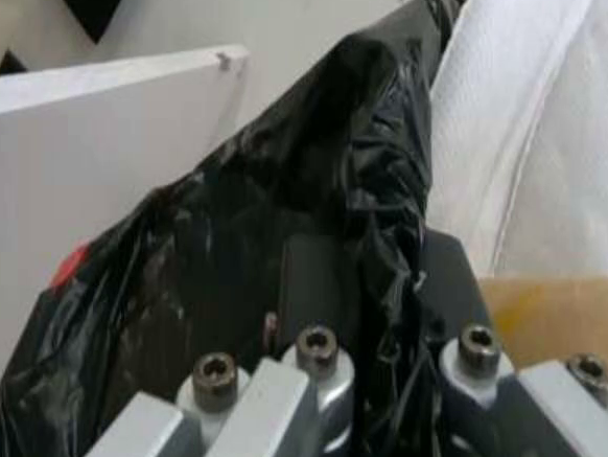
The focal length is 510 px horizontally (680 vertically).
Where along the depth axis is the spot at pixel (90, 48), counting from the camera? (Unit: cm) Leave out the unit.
105.1

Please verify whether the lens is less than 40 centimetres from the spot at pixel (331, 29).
Nope.

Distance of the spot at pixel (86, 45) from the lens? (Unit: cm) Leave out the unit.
105.2

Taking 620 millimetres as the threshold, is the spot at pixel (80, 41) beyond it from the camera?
Yep.

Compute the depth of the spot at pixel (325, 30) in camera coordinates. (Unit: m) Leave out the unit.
0.994

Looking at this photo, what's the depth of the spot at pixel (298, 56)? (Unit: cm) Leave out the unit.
100.8

